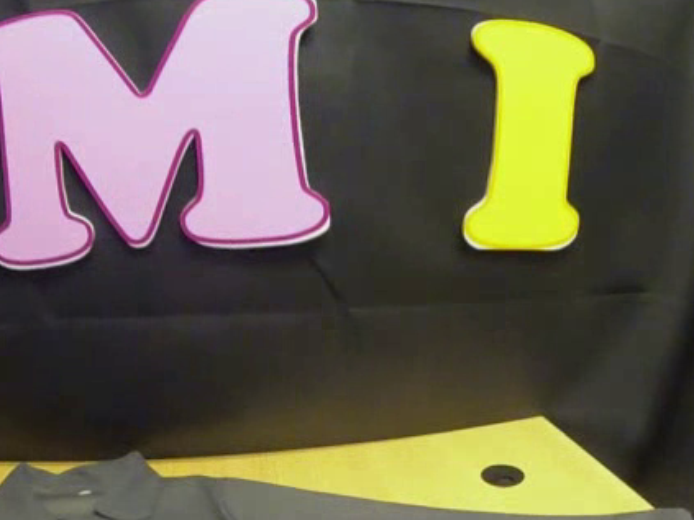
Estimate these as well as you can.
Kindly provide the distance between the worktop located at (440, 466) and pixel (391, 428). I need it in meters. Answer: 0.093m
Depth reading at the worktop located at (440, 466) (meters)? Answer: 0.649m
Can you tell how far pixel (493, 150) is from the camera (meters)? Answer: 0.610m
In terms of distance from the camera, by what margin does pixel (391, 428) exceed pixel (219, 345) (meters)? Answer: 0.112m
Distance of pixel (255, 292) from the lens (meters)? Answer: 0.578m
